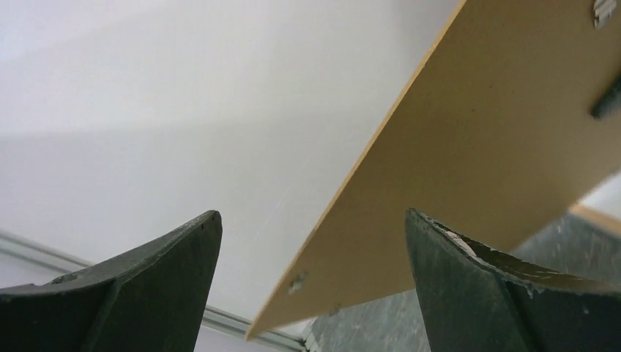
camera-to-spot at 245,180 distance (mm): 657
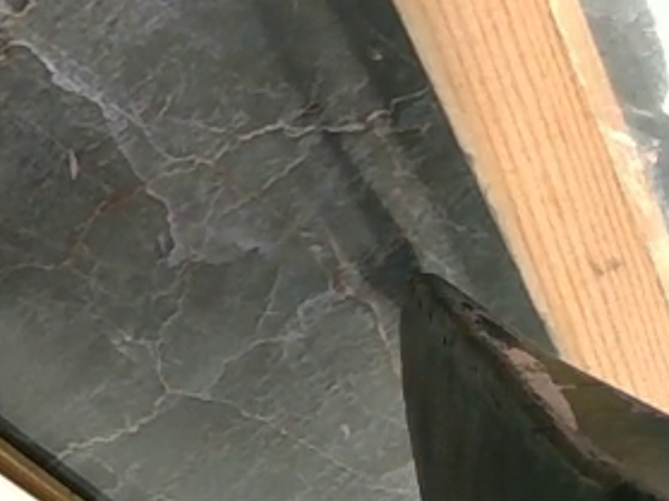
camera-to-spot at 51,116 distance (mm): 136
